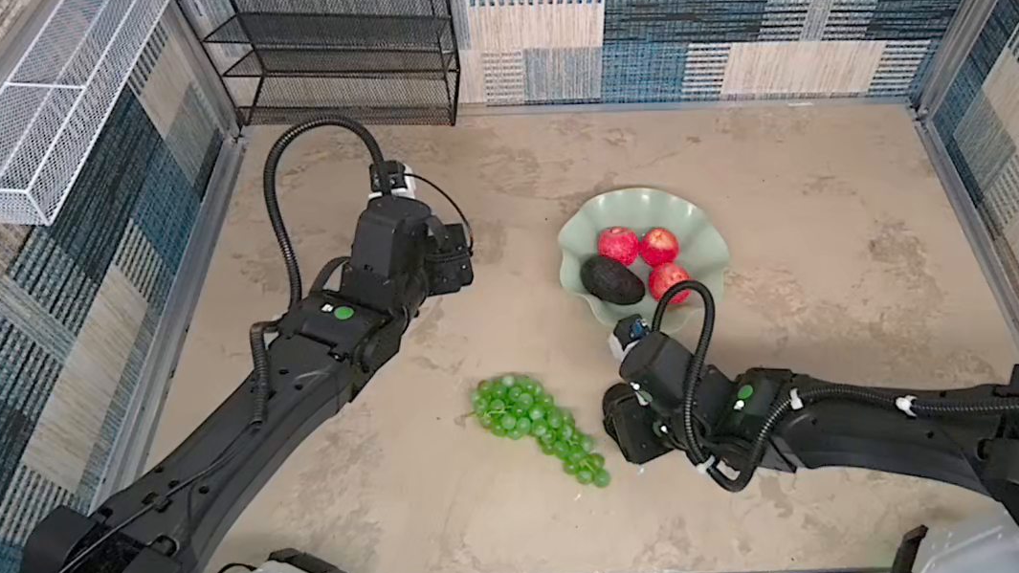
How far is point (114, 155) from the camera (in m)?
0.951
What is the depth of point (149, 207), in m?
1.026
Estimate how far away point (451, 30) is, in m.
1.100
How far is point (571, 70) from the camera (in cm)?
121.8
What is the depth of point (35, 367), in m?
0.801
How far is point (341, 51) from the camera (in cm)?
117.3
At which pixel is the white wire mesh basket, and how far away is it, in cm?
(15, 166), 71.3 cm
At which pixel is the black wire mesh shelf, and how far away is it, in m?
(304, 16), 1.121 m
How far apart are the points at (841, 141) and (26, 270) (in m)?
1.138
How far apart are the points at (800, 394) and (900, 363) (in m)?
0.423
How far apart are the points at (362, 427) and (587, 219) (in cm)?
39.7
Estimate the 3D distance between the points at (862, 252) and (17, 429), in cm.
106.0
